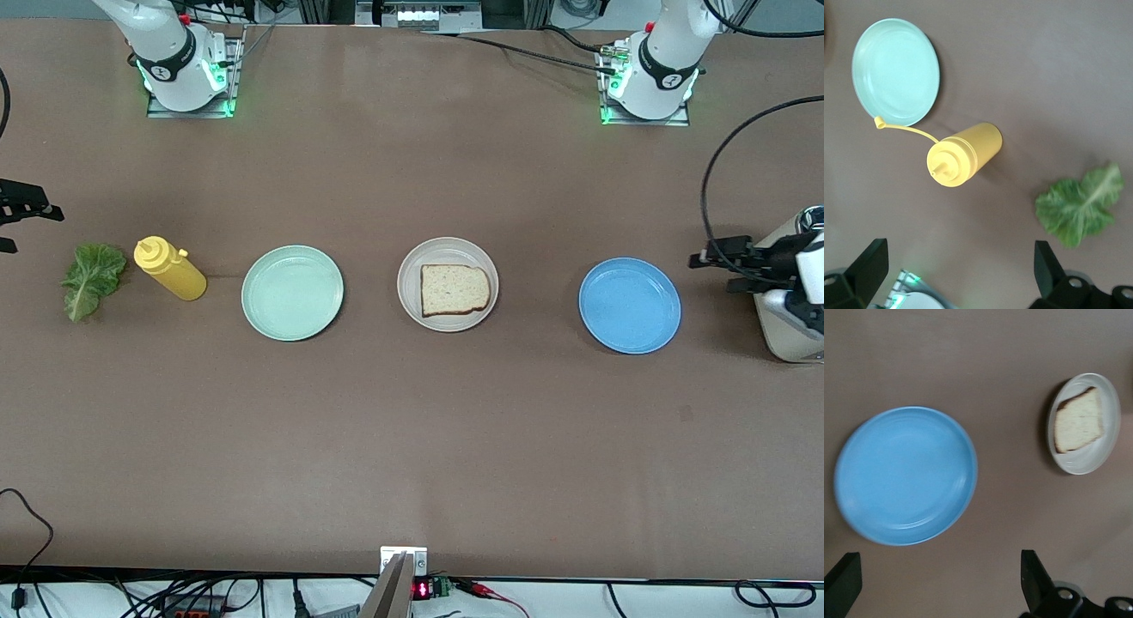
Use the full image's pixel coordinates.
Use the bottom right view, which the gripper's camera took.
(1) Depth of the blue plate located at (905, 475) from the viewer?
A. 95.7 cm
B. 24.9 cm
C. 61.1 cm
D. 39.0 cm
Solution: D
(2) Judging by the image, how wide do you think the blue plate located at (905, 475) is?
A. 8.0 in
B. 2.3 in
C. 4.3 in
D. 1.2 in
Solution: A
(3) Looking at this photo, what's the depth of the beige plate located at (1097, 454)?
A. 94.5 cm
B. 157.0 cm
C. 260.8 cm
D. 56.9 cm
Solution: D
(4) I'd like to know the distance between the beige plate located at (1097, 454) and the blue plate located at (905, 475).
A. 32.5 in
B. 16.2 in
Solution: B
